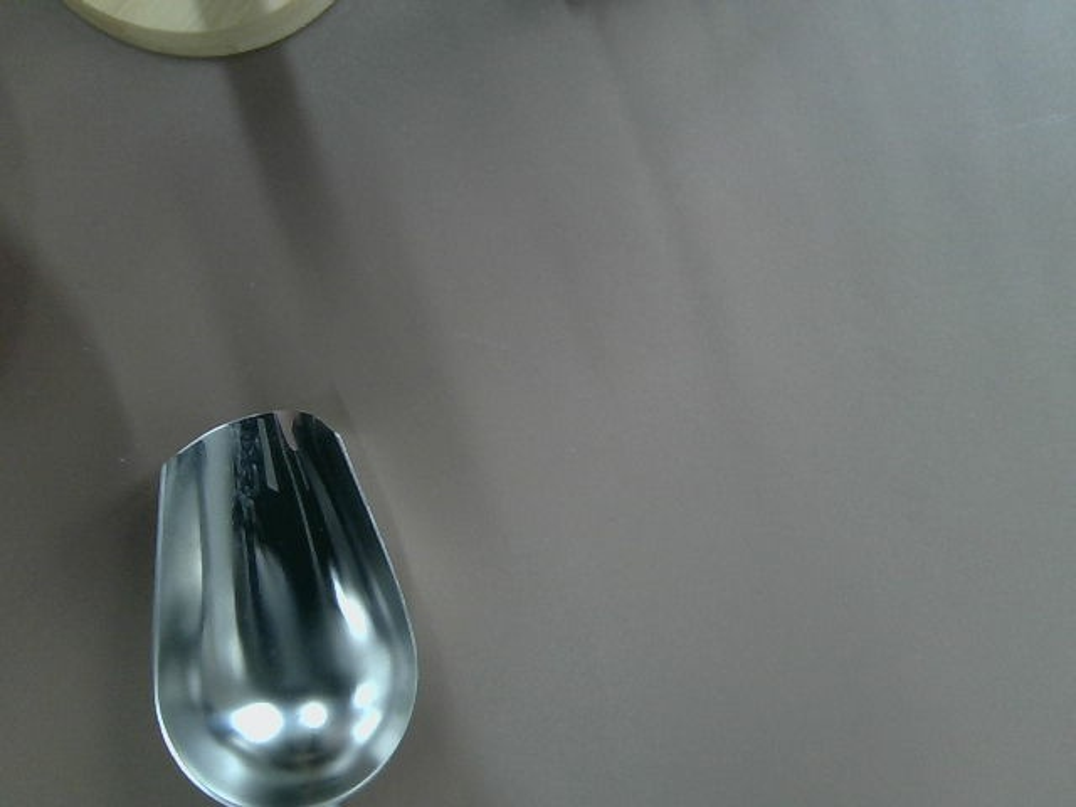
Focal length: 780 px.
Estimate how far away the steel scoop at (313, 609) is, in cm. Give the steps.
Actual size ≈ 9.4 cm
Endpoints: (155, 609), (404, 609)
Size in pixels = 404 − 155 = 249 px
Distance from the camera = focal length × actual size ÷ size in pixels = 780 × 9.4 ÷ 249 = 29.4 cm
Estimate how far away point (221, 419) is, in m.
0.322
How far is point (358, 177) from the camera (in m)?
0.320
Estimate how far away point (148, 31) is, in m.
0.304
